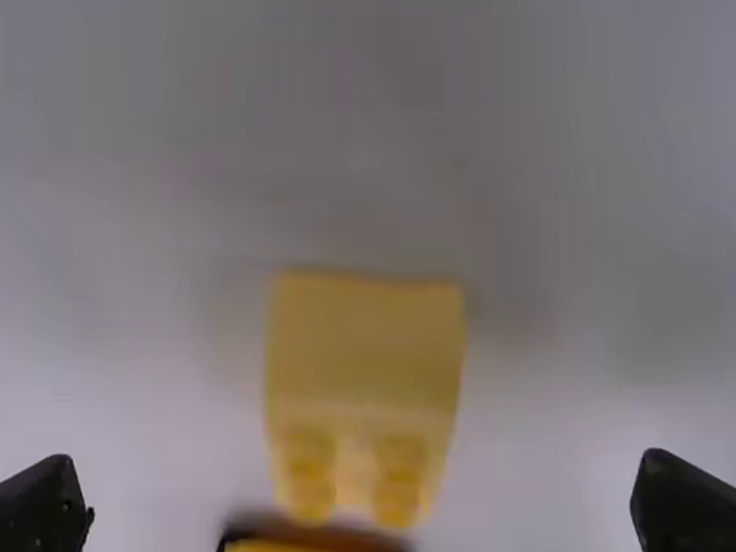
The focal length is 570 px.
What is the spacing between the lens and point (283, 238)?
93 mm

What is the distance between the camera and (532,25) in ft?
0.224

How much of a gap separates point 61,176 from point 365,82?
0.050 metres

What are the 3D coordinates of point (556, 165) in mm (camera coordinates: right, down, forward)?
(26, -16, 81)

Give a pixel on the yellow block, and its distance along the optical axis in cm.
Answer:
(366, 344), 9.3 cm

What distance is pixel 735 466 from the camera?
0.423ft

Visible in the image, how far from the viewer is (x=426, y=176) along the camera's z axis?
0.273 ft

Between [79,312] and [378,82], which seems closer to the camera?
[378,82]

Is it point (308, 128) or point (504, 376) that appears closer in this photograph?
point (308, 128)

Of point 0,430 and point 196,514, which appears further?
point 196,514

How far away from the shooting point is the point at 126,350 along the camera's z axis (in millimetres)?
115

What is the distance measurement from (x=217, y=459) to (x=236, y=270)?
66mm

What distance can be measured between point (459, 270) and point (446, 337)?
0.037 ft

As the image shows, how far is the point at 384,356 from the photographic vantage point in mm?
92

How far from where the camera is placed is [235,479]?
14.8 centimetres

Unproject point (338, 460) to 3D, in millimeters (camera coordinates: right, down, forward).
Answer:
(-5, 34, 103)

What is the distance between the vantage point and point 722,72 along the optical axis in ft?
0.231

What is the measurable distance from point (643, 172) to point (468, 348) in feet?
0.144
